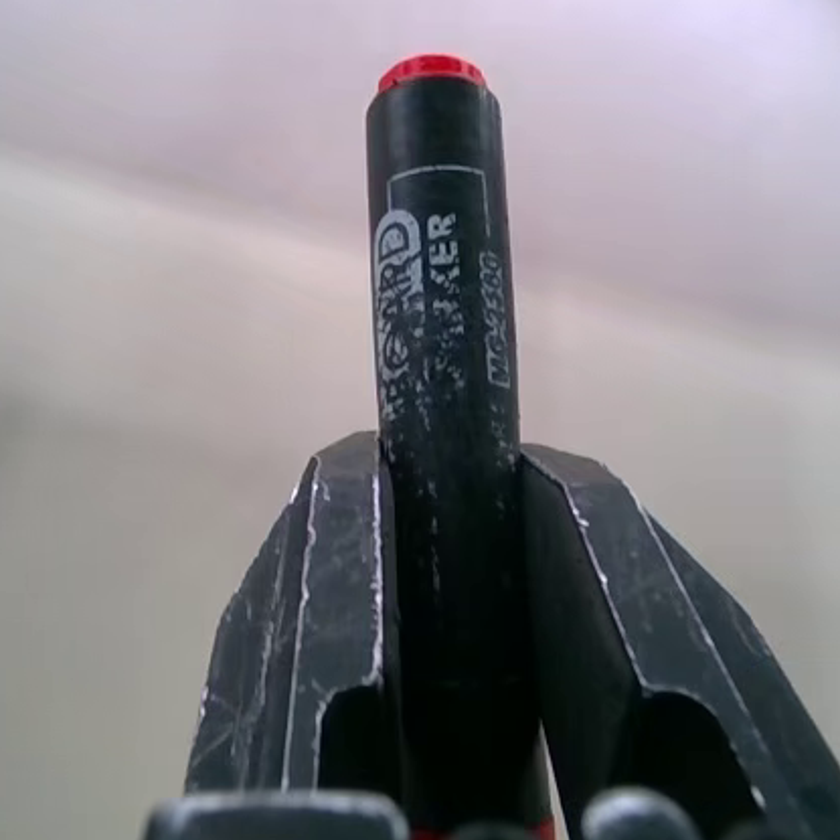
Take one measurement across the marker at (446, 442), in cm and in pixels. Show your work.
True size ≈ 1.5 cm
Opposite edges: (381, 446), (518, 439)
Size in the image = √((518 − 381)² + (446 − 439)²) = 137 px
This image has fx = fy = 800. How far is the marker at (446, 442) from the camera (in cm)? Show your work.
Depth = focal length × true size ÷ size in the image = 800 × 1.5 ÷ 137 = 8.8 cm
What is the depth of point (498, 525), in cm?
8.2
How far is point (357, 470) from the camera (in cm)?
8.2
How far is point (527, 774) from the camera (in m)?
0.075
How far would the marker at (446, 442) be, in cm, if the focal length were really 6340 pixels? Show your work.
Depth = focal length × true size ÷ size in the image = 6340 × 1.5 ÷ 137 = 69.4 cm
